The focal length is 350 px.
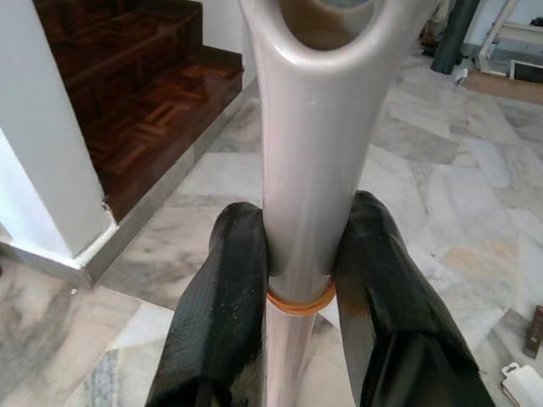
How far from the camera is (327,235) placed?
0.080 meters

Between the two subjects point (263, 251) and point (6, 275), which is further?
point (6, 275)

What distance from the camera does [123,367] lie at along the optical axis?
0.773 meters

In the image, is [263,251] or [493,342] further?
[493,342]

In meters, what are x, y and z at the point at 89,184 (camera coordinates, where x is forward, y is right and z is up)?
(0.799, -0.430, 0.042)

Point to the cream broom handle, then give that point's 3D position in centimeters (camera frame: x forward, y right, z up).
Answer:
[309, 161], at (6.5, 0.6, 0.8)

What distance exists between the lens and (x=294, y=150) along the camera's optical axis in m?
0.063

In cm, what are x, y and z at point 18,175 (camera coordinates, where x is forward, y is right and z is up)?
(65.7, -49.0, 5.3)

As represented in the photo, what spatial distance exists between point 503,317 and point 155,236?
38.87 inches

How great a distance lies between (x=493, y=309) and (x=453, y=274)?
0.128 m

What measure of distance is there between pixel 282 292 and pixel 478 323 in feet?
3.292

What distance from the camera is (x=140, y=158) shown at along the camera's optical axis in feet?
3.267

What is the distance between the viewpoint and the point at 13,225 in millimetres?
804

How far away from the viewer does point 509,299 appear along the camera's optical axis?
0.957 metres

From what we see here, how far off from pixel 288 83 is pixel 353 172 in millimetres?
25

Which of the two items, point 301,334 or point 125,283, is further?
point 125,283

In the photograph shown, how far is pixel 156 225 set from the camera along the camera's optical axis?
1048 millimetres

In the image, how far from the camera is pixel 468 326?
89.0 cm
